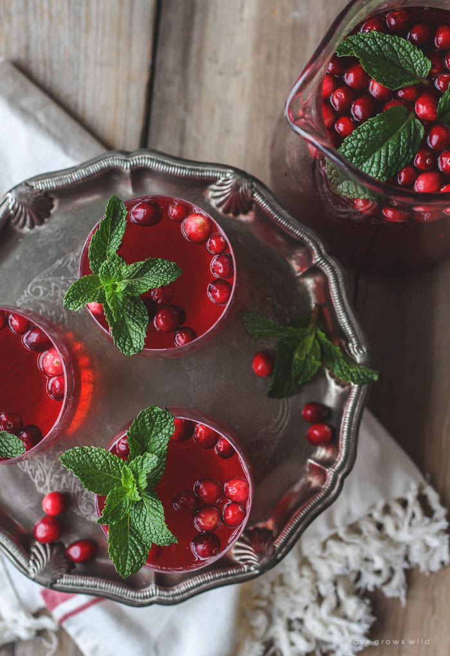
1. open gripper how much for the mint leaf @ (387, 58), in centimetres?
2.4
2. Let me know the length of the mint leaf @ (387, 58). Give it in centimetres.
4.5
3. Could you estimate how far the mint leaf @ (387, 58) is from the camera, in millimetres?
465
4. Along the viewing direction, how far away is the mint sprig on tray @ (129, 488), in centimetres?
49.1
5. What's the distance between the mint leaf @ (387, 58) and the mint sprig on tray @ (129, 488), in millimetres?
252
